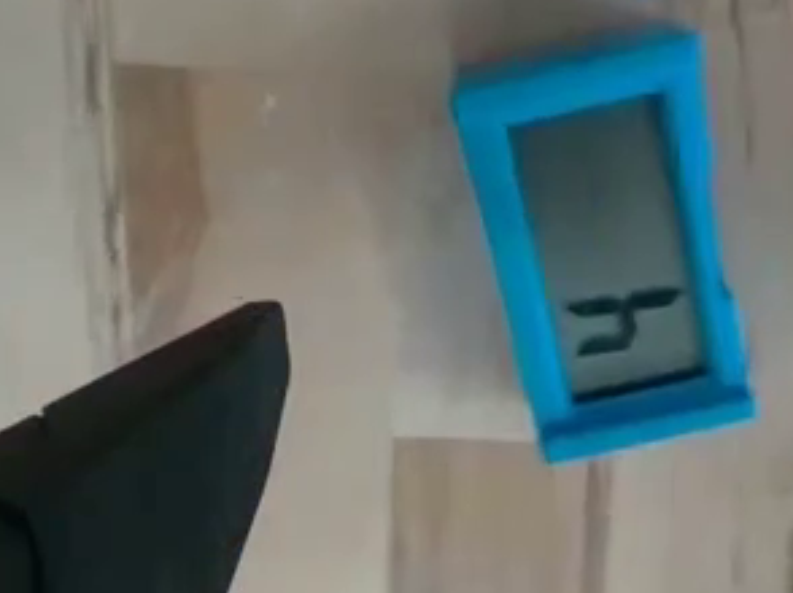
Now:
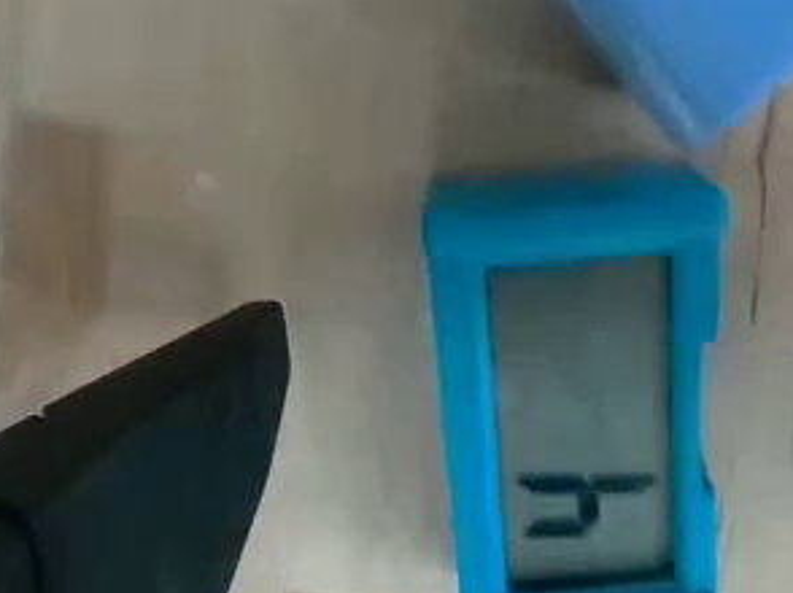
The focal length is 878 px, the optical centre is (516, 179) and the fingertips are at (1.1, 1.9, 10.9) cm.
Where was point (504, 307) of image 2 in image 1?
[527, 157]
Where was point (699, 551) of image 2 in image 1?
[727, 350]
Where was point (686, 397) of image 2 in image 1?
[695, 216]
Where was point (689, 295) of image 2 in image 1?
[682, 126]
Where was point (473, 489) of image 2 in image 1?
[528, 320]
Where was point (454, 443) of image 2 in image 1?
[506, 283]
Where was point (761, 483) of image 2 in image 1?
[781, 291]
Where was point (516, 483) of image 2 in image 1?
[564, 310]
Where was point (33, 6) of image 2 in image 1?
out of view
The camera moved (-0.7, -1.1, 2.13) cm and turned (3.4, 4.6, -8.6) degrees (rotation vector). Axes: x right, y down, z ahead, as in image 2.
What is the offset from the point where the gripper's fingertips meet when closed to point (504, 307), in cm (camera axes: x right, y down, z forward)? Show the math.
In image 1: (527, 157)
Lens distortion: small
Without the rotation = (527, 157) rotated by (-3.4, -4.6, 8.6) degrees = (456, 206)
Parallax in y = 206 - 307 = -101 px
Pixels from centre = 206 - 179 = 27 px
Depth = (focal length * move down - pixels from centre * move ahead) / parallax = (878 * (-1.1) - 27 * 2.13) / (-101) = (-965.8 - 57.51) / (-101) = -1023.31 / (-101) = 10.1 cm
Right of the camera = (x - centre x) * depth / focal length = (504 - 516) * 10.1 / 878 = -0.1 cm
Down from the camera = (y - centre y) * depth / focal length = (307 - 179) * 10.1 / 878 = 1.5 cm
From the fingertips = (right, down, depth) - fingertips = (-0.1, 1.5, 10.1) - (1.1, 1.9, 10.9) = (-1.2, -0.4, -0.8) cm
Would closing now pinch that exact spot? yes
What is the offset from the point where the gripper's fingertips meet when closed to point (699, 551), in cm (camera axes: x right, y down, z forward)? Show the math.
In image 1: (727, 350)
Lens distortion: small
Without the rotation = (727, 350) rotated by (-3.4, -4.6, 8.6) degrees = (625, 426)
Parallax in y = 426 - 551 = -125 px
Pixels from centre = 426 - 179 = 247 px
Depth = (focal length * move down - pixels from centre * move ahead) / parallax = (878 * (-1.1) - 247 * 2.13) / (-125) = (-965.8 - 526.11) / (-125) = -1491.91 / (-125) = 11.9 cm
Right of the camera = (x - centre x) * depth / focal length = (699 - 516) * 11.9 / 878 = 2.5 cm
Down from the camera = (y - centre y) * depth / focal length = (551 - 179) * 11.9 / 878 = 5.0 cm
From the fingertips = (right, down, depth) - fingertips = (2.5, 5.0, 11.9) - (1.1, 1.9, 10.9) = (1.4, 3.1, 1.0) cm
Would closing now pinch that exact spot? no
